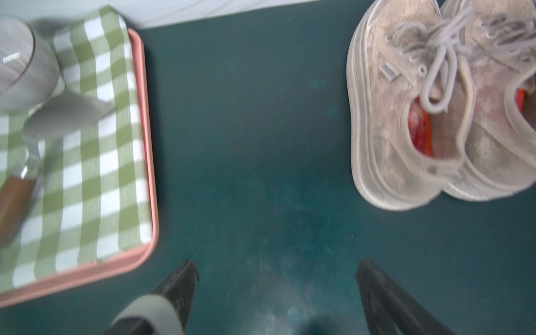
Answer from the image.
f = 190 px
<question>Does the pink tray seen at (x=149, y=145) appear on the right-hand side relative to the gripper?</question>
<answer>Nope</answer>
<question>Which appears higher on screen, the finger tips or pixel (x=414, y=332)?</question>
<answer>The finger tips are higher in the 2D image.</answer>
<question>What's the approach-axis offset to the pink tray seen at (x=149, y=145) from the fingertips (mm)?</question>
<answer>Around 155 mm to go.</answer>
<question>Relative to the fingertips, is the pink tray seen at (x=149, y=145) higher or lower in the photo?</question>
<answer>In the photo, the pink tray seen at (x=149, y=145) appears higher than the fingertips.</answer>
